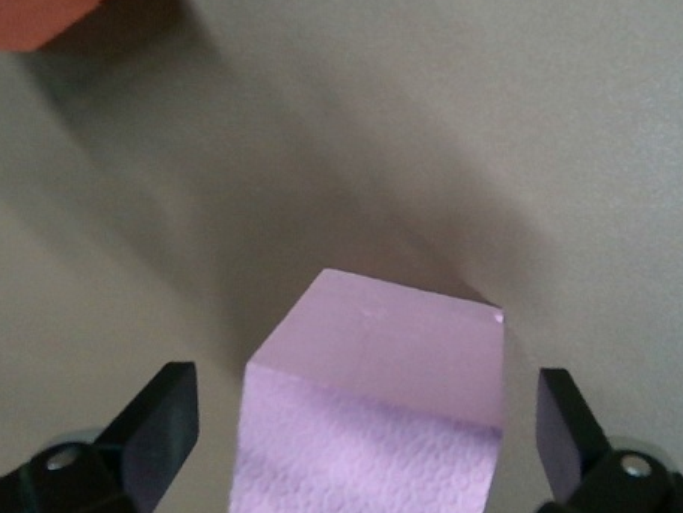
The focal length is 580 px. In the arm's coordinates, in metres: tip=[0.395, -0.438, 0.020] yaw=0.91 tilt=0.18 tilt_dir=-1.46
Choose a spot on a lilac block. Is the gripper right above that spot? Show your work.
Lilac block: pixel (372, 403)
Going straight down, the gripper lands at: (368, 397)
Error right in the image ≈ 0.008 m
Error up in the image ≈ 0.023 m
Image right, in the arm's axes = (cos(yaw), sin(yaw)) = (cos(0.91), sin(0.91)) = (0.614, 0.790)
Image up, in the arm's axes = (-sin(yaw), cos(yaw)) = (-0.790, 0.614)
Move = error right · image right + error up · image up = 0.008 · (0.614, 0.790) + 0.023 · (-0.790, 0.614) = (-0.013, 0.020) m
Target = tip + move = (0.395, -0.438) + (-0.013, 0.020) = (0.382, -0.418) m
Distance to move = √((-0.013)² + 0.020²) = 0.024 m
Lined up (within 0.02 m)? 0.024 ≥ 0.02, so no
